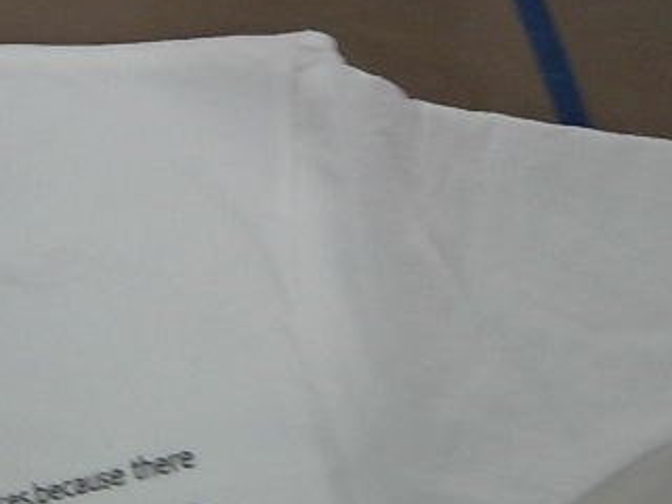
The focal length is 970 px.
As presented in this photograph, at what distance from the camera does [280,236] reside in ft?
1.194

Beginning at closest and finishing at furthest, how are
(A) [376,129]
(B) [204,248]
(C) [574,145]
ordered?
1. (C) [574,145]
2. (A) [376,129]
3. (B) [204,248]

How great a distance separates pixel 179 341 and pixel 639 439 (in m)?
0.172

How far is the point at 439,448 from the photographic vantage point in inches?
13.85

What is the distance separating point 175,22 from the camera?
1.238ft

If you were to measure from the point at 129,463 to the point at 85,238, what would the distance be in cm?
9.2

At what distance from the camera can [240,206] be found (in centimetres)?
36.9

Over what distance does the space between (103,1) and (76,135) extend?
0.056 meters

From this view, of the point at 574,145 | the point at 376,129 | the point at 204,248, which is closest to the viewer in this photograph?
the point at 574,145

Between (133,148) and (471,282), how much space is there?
0.145 m

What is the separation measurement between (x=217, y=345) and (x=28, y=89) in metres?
0.136

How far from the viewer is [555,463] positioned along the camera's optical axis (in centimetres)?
33.9

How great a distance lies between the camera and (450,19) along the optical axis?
33.9cm

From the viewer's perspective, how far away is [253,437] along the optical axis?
14.70 inches

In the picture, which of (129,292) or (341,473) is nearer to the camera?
(341,473)

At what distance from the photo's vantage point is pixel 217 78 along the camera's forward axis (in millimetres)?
370

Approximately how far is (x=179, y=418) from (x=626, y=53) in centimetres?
21.5

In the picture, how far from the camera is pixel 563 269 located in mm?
332

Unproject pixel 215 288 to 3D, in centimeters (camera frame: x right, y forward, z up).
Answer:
(-4.7, 37.5, -1.4)

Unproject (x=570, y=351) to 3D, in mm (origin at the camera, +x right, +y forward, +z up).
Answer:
(79, 334, -33)

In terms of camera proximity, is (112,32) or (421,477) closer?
(421,477)

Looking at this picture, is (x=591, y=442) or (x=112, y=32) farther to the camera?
(x=112, y=32)

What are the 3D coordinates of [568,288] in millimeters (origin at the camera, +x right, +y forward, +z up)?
(78, 332, -12)
